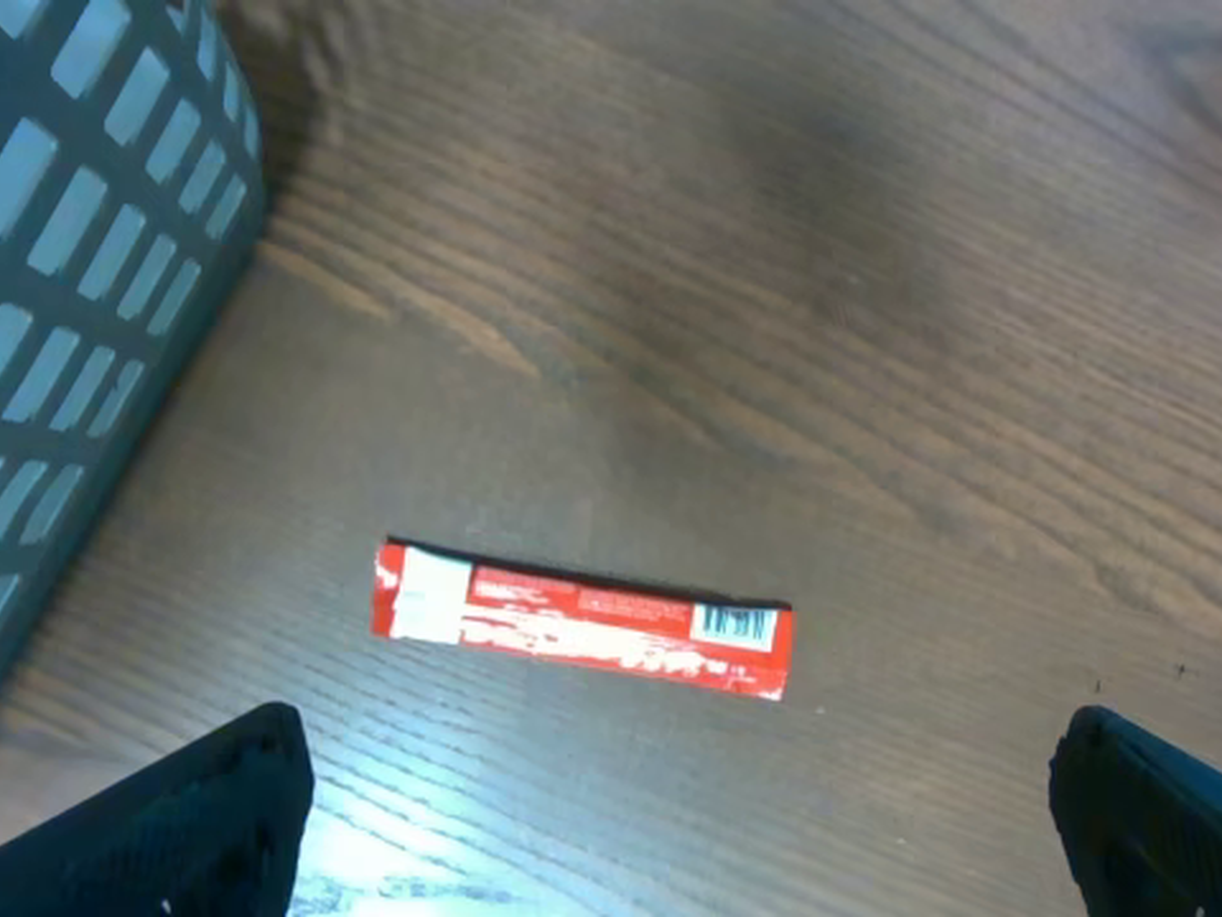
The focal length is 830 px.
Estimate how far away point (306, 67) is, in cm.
33.4
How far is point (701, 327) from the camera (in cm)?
33.9
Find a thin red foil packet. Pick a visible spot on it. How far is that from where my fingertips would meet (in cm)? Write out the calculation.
Where the fingertips would meet: at (667, 753), depth ≈ 9.5 cm
Thin red foil packet: at (696, 638), depth ≈ 31.9 cm
Ahead = object depth - fingertip depth = 31.9 - 9.5 = 22.4 cm
Right of the fingertips ≈ 0.9 cm
Down from the fingertips ≈ 3.5 cm
Distance = √(ahead² + right² + down²) = √(22.4² + 0.9² + 3.5²) = 22.7 cm
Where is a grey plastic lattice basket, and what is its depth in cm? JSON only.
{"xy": [62, 177], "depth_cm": 19.5}
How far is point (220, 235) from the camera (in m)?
0.29
